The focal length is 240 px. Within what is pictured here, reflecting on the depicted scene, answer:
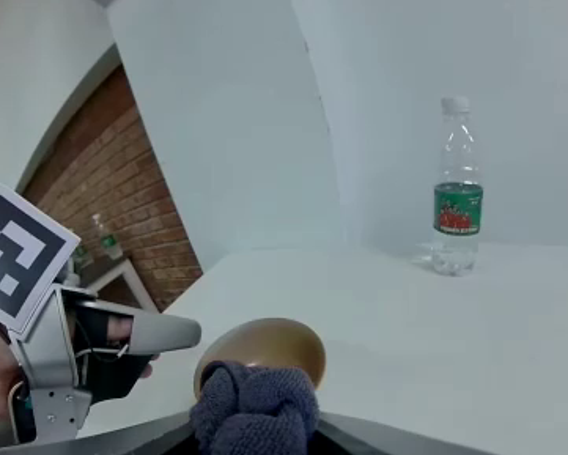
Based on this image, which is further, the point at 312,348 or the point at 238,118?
the point at 238,118

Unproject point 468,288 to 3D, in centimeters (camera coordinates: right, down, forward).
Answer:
(24.3, 6.6, 27.0)

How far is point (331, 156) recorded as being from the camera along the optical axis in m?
0.425

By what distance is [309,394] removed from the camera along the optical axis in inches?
2.89

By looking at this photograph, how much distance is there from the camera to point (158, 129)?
0.530 meters

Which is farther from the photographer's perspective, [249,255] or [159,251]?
[159,251]

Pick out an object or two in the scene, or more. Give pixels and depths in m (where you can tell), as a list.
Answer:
- clear water bottle (457, 211)
- bowl (268, 344): 0.216 m
- cloth (255, 440): 0.054 m

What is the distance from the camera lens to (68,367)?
0.262 feet

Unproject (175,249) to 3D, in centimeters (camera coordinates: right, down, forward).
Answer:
(-45.9, 8.0, 95.3)

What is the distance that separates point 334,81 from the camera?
0.381m

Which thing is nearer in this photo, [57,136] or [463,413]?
[463,413]

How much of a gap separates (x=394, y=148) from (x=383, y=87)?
99 mm

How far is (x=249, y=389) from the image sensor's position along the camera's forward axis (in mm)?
74

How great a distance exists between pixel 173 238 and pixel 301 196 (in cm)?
67.4

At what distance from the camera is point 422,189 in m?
0.400

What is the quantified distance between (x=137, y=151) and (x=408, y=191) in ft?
2.920

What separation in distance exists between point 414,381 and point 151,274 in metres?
1.198

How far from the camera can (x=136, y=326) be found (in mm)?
134
